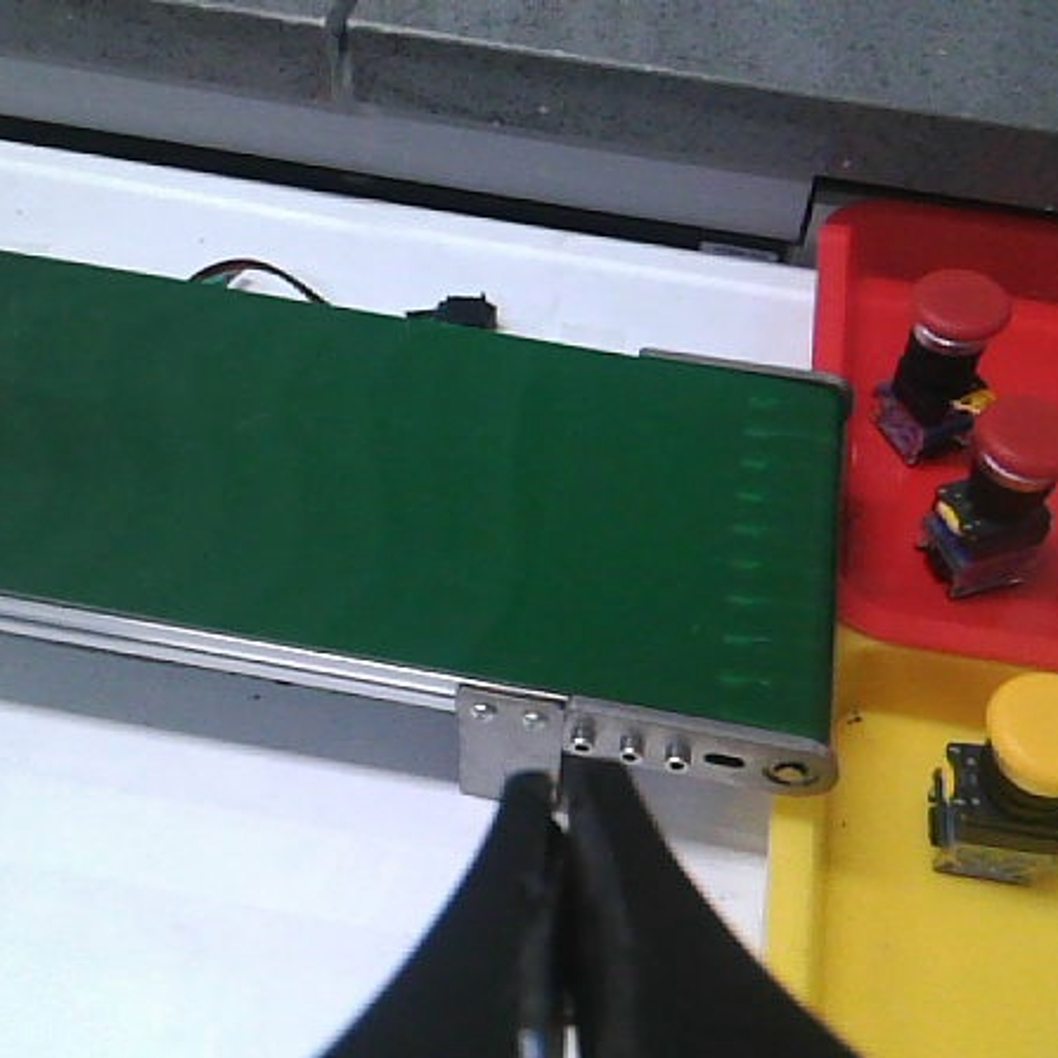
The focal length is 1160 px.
### To tow the red button located at (959, 306) toward the nearer side edge of the picture, do you pull it left?
No.

### Right or left: which direction should I push the yellow button located at (1054, 734) to widen its gap from the photo's centre line?
Right.

### If the image is read out row by row starting from the top, is the yellow button located at (1054, 734) reached before the red button located at (959, 306)?
No.

